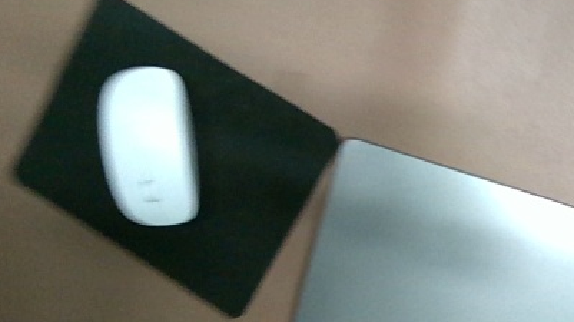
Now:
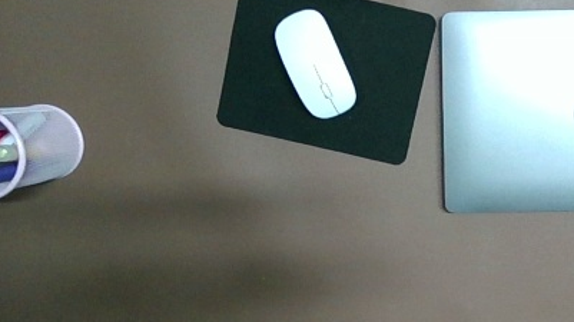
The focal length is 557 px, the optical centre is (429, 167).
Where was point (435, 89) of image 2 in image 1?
[308, 238]
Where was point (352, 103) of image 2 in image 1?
[189, 217]
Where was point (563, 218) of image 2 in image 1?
out of view
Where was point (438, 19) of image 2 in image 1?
[341, 141]
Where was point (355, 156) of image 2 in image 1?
[177, 286]
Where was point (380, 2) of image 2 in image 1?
[270, 89]
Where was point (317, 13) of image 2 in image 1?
[176, 78]
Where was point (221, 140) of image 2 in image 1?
[10, 201]
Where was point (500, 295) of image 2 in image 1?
out of view
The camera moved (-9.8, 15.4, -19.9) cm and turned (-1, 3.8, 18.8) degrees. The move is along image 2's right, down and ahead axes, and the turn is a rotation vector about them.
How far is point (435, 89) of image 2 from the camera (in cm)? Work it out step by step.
Same point in image 1: (308, 238)
Lens distortion: small
With the camera's turn undone = (308, 238) rotated by (1, -3.8, -18.8) degrees = (298, 271)
Parallax in y = 271 - 89 = 182 px
Pixels from centre = 271 - 167 = 104 px
Depth = (focal length × move down - pixels from centre × move ahead) / parallax = (557 × 15.4 - 104 × (-19.9)) / 182 = (8577.8 - (-2069.6)) / 182 = 10647.4 / 182 = 58.5 cm
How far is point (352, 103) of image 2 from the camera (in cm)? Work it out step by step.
Same point in image 1: (189, 217)
Lens distortion: small
With the camera's turn undone = (189, 217) rotated by (1, -3.8, -18.8) degrees = (174, 292)
Parallax in y = 292 - 103 = 189 px
Pixels from centre = 292 - 167 = 125 px
Depth = (focal length × move down - pixels from centre × move ahead) / parallax = (557 × 15.4 - 125 × (-19.9)) / 189 = (8577.8 - (-2487.5)) / 189 = 11065.3 / 189 = 58.5 cm
